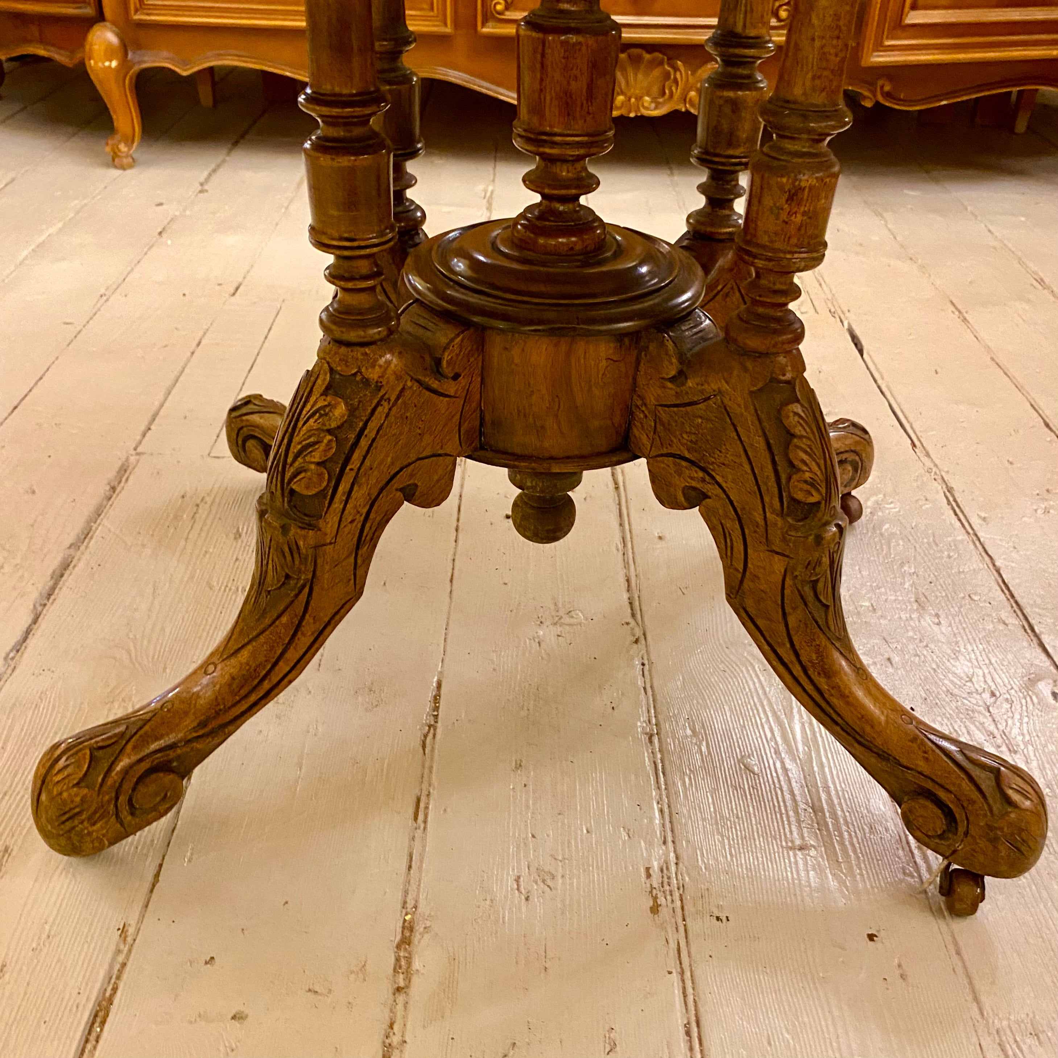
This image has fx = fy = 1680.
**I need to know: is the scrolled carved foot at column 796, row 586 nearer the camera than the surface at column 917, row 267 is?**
yep

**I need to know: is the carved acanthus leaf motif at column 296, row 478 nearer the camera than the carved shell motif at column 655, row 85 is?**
yep

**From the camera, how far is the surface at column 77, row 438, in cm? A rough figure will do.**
about 154 centimetres

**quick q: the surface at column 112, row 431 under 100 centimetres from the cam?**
nope

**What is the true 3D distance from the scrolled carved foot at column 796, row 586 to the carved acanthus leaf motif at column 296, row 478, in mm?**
about 315 millimetres

